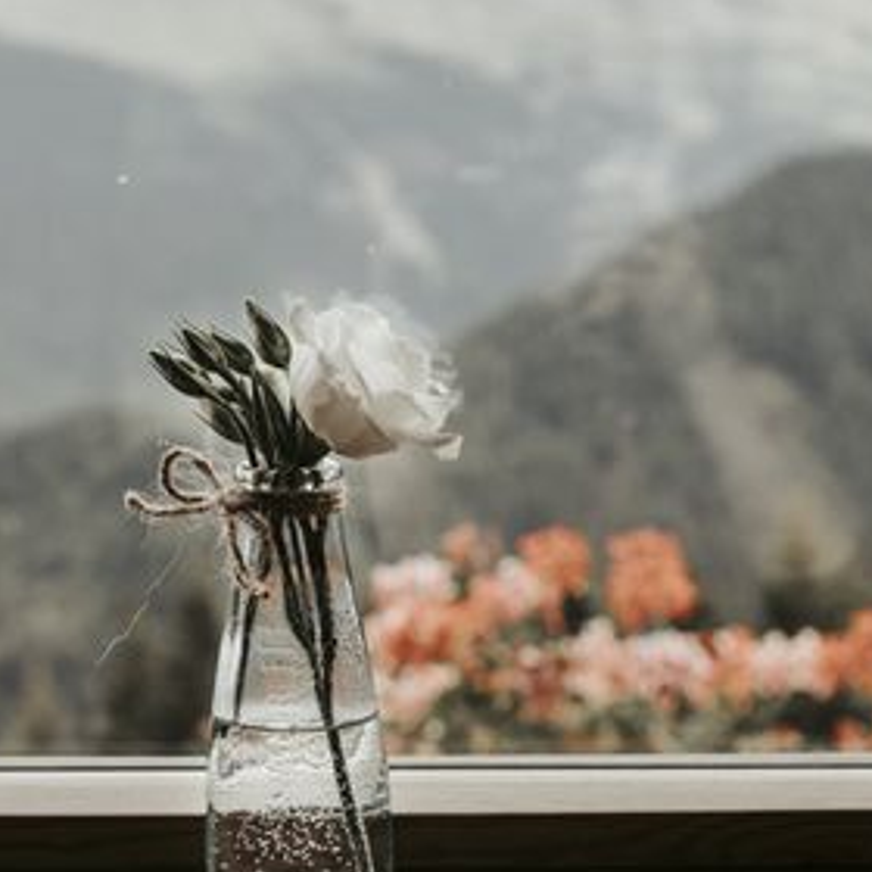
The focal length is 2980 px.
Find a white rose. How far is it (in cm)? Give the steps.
Location: (369, 381)
Opposite edges: (288, 325), (459, 446)
Apparent span = sqrt((459 - 288)**2 + (446 - 325)**2) = 209 px
Real span ~ 6.7 cm
Depth = focal length * real span / apparent span = 2980 * 6.7 / 209 = 95.5 cm
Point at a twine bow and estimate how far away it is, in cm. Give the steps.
Location: (210, 502)
Opposite edges: (163, 462), (272, 587)
Apparent span = sqrt((272 - 163)**2 + (587 - 462)**2) = 166 px
Real span ~ 5.5 cm
Depth = focal length * real span / apparent span = 2980 * 5.5 / 166 = 98.7 cm
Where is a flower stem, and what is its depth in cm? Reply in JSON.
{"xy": [328, 689], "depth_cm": 98.6}
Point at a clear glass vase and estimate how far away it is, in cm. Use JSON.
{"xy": [297, 767], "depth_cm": 98.7}
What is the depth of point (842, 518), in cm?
144.3
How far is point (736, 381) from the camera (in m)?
1.46
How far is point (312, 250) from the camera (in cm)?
133.7
